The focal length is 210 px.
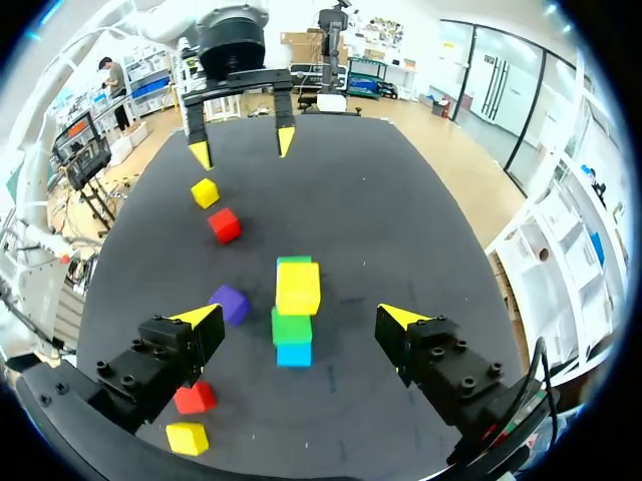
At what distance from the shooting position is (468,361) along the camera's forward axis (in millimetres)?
46

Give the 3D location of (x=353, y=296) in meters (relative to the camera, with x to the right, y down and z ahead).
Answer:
(0.053, 0.072, 0.234)

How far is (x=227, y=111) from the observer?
2.404 meters

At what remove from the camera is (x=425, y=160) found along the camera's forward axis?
17.01 inches

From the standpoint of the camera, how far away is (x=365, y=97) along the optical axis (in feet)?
10.574

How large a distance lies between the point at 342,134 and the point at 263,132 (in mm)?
194

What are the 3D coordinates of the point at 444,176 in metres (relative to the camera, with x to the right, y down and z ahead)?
(1.384, -0.573, 1.758)

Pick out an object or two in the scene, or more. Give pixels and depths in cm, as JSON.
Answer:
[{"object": "yellow cube", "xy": [298, 289], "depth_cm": 14.5}]

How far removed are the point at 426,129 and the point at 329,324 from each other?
10.874ft

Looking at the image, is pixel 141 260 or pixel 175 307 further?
pixel 141 260

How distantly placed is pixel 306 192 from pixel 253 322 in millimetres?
213

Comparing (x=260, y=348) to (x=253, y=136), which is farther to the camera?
(x=253, y=136)

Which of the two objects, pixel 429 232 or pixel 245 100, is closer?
pixel 429 232

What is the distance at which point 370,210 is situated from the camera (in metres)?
0.319

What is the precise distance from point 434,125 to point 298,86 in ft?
7.732

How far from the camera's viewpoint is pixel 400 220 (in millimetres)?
308

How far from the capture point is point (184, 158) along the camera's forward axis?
406 millimetres

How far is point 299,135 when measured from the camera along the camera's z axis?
46.2 centimetres
